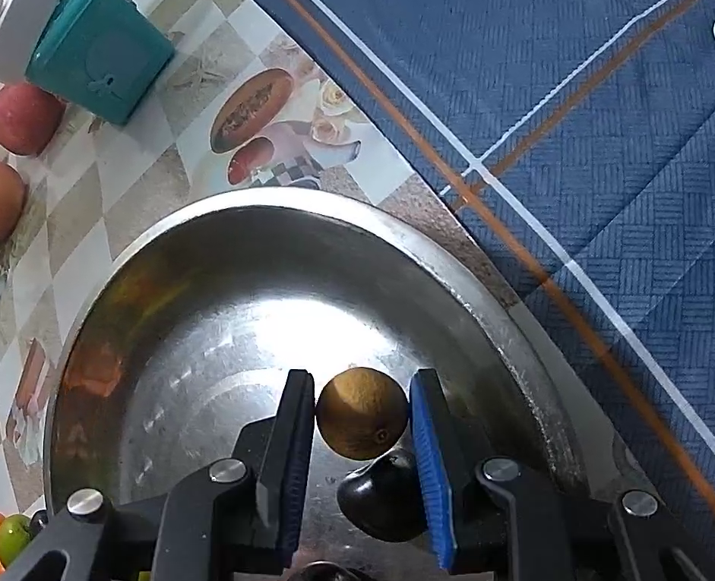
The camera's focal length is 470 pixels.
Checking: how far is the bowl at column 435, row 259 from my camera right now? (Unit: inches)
About 4.7 inches.
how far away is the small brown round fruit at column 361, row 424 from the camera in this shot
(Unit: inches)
About 4.7 inches.
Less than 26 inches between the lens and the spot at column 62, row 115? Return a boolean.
True
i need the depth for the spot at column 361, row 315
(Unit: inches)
About 6.4 inches.
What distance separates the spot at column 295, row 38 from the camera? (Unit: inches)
About 8.6 inches.
